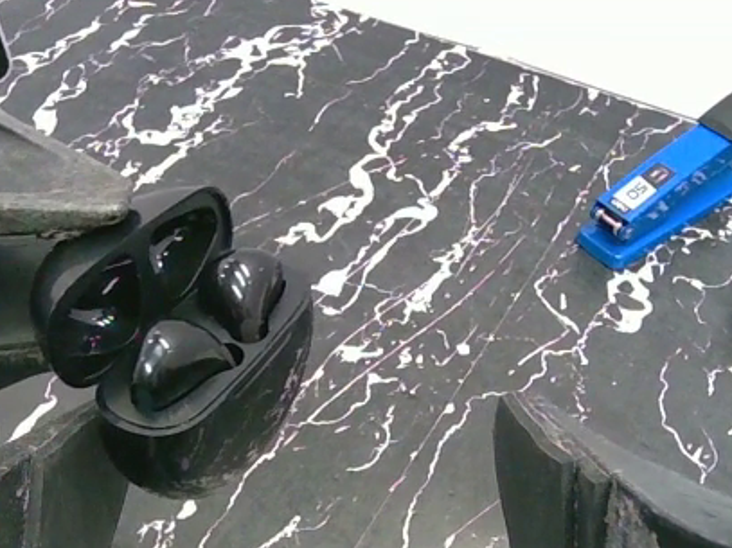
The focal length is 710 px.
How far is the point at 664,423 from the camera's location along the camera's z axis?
0.33 m

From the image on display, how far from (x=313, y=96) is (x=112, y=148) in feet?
0.47

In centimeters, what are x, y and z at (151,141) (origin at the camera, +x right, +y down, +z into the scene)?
(-14.1, -8.7, 46.8)

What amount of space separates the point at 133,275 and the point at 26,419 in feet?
0.83

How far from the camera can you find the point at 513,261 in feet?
1.31

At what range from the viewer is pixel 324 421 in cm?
32.9

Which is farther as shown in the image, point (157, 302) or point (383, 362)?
point (383, 362)

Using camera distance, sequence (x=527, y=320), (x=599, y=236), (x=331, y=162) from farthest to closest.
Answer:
(x=331, y=162), (x=599, y=236), (x=527, y=320)

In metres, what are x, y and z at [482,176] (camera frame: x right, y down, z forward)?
(0.073, -0.060, 0.450)

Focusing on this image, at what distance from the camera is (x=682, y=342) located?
1.196 ft

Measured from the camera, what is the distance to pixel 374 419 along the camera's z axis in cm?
33.0

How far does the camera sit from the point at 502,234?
1.362 feet

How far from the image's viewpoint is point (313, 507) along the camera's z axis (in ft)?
0.98

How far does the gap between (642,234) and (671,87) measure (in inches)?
6.65

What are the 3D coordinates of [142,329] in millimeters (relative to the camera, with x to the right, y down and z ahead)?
(-38, 9, 119)

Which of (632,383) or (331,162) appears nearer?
(632,383)

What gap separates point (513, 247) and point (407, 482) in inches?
6.33

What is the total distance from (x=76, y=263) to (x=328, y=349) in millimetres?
251

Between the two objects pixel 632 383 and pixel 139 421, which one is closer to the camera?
pixel 139 421

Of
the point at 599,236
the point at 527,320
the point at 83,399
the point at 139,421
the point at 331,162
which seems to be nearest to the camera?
the point at 139,421

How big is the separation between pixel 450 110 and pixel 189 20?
0.752ft

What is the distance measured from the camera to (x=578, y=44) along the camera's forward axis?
0.54 metres

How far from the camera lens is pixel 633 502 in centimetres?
8.4
